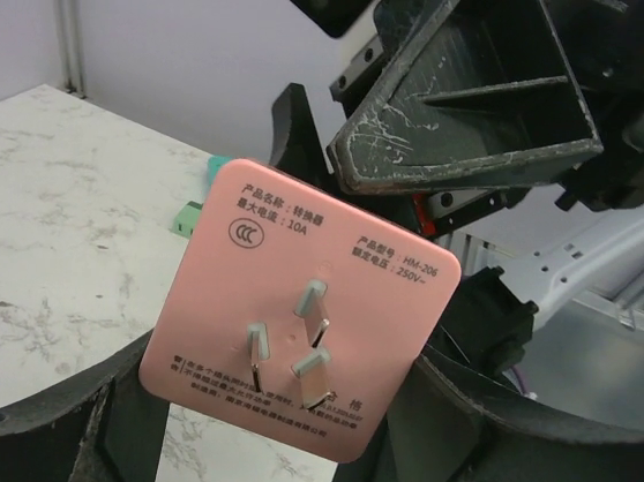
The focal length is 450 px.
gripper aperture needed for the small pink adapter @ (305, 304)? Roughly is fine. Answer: Approximately 6 cm
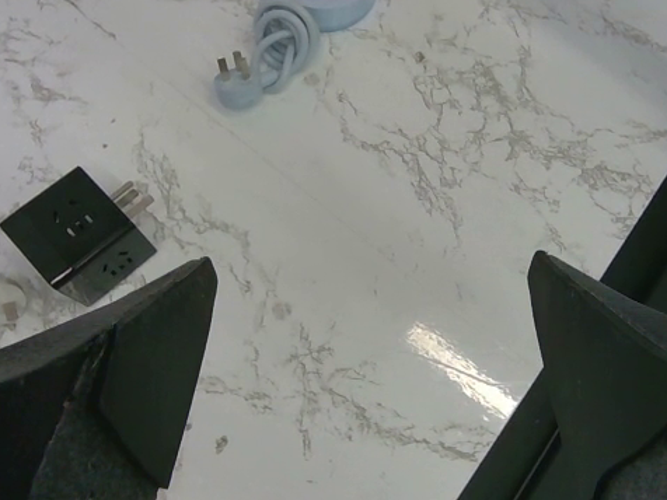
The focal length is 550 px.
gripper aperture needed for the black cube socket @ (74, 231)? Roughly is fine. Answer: Approximately 8 cm
